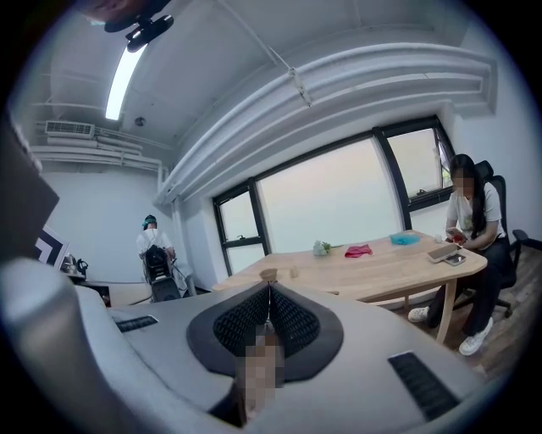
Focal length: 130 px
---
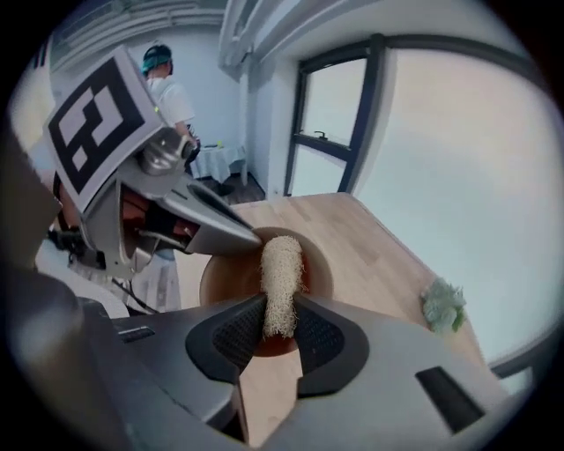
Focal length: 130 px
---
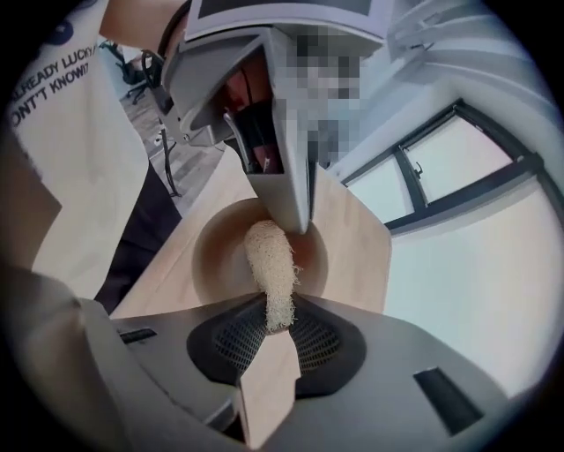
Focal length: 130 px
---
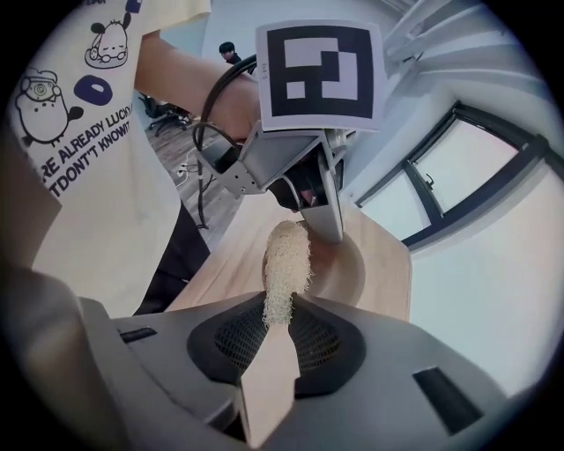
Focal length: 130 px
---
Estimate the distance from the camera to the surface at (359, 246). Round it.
About 0.4 metres.

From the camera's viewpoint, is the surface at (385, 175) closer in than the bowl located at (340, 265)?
No.

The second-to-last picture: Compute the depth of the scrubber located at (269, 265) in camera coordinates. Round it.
About 0.1 metres.

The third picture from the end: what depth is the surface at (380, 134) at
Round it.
About 0.6 metres.

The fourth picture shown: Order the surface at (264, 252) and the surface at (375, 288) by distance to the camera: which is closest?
The surface at (264, 252).

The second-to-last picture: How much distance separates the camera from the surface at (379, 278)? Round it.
About 0.4 metres.

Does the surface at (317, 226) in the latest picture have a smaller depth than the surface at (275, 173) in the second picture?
Yes.

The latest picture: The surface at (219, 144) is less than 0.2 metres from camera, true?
Yes.

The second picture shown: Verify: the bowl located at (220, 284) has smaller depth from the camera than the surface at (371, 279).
Yes.

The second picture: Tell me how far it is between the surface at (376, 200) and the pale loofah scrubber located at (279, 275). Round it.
About 1.0 metres.

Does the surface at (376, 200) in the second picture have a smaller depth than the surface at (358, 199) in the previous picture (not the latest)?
No.

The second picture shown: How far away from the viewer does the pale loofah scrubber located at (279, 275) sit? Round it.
About 0.1 metres.

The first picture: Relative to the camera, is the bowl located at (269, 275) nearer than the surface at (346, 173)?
Yes.

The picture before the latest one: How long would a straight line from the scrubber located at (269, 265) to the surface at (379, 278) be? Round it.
About 0.5 metres.

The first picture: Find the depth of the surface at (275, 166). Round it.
About 1.6 metres.

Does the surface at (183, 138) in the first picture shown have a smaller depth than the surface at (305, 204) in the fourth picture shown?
No.

